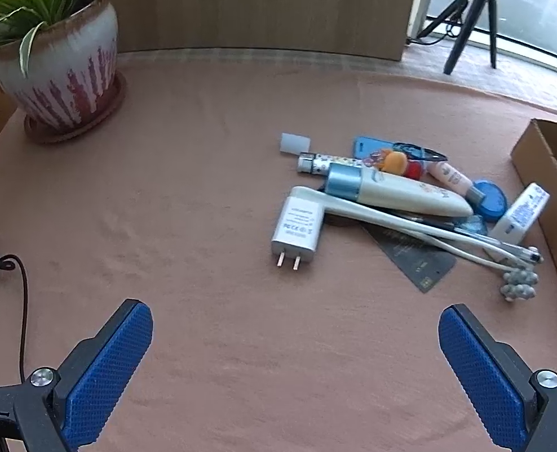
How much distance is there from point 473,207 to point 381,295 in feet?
0.467

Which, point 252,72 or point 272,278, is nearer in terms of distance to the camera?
point 272,278

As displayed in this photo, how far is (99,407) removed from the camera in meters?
0.073

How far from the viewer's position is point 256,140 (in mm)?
363

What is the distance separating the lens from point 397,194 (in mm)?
294

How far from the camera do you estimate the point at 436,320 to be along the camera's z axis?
0.858 ft

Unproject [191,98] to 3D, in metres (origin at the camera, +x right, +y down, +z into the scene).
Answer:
(-0.110, -0.157, 0.400)

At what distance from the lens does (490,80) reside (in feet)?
1.568

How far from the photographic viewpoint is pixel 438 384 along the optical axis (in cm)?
23.2

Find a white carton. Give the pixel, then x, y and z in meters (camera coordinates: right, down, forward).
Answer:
[523, 213], at (0.221, -0.008, 0.257)

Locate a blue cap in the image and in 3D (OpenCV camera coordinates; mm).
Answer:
(491, 200), at (224, -24, 315)

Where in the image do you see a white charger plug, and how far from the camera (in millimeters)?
(297, 231), 278 millimeters

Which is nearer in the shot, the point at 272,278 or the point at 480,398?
the point at 480,398

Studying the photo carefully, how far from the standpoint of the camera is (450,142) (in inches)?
14.83

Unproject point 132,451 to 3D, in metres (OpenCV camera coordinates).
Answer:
(-0.109, 0.168, 0.199)

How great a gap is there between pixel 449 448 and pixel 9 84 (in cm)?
51.7

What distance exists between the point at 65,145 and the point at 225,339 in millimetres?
299

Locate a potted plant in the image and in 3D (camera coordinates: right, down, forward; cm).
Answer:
[60, 65], at (-22.0, -15.3, 26.5)

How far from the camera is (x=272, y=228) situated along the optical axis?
305 millimetres

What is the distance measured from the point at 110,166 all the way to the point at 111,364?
0.304 metres

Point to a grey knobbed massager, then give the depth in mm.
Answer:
(517, 285), 248 mm

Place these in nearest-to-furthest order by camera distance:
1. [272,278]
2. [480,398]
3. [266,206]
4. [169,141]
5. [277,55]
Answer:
[480,398], [272,278], [266,206], [169,141], [277,55]
